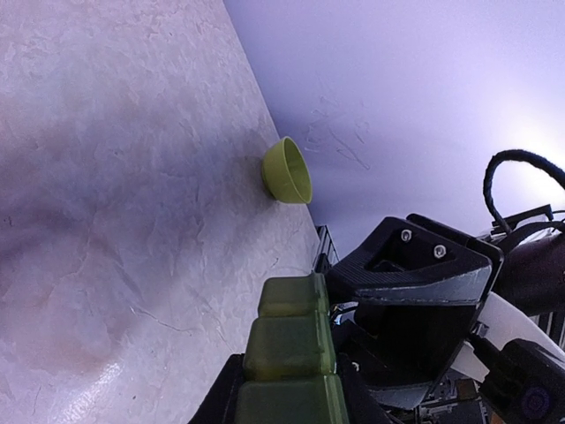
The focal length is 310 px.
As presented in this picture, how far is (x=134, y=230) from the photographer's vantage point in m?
0.222

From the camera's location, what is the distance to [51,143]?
0.538 feet

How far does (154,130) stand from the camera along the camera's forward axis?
10.69 inches

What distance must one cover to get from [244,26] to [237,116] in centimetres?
31.0

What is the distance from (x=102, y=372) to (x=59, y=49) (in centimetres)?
23.6

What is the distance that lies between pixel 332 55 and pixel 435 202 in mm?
418

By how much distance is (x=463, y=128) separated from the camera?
0.604 meters

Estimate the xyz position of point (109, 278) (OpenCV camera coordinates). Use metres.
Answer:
(-0.119, 0.045, 0.188)

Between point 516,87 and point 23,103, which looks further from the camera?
point 516,87

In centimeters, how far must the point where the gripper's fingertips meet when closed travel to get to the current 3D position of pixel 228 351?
21.5

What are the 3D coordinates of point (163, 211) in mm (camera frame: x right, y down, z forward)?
(-105, -1, 260)

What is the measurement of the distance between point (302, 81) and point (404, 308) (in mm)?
598

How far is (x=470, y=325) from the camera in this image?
13.8 cm

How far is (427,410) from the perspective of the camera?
2.591 m

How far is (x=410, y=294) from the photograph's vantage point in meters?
0.109

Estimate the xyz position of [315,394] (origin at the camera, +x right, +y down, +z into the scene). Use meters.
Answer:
(0.007, 0.041, 0.062)

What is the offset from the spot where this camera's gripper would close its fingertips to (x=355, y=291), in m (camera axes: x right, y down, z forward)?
(0.023, -0.024, 0.007)

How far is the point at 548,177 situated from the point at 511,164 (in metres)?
0.128

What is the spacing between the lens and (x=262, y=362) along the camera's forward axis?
0.240 ft

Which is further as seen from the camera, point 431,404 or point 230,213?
point 431,404

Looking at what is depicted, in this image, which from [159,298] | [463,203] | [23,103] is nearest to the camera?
[23,103]

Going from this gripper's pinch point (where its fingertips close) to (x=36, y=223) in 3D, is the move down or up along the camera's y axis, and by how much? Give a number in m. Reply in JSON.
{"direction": "up", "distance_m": 0.045}

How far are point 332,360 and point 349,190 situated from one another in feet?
2.219

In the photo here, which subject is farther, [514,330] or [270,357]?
[514,330]

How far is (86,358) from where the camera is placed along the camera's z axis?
15.0cm

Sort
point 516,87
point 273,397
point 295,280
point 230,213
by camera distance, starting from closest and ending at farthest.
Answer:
point 273,397 → point 295,280 → point 230,213 → point 516,87

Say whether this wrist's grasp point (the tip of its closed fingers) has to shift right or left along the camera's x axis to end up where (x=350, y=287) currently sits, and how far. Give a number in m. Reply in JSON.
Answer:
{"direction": "right", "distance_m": 0.021}
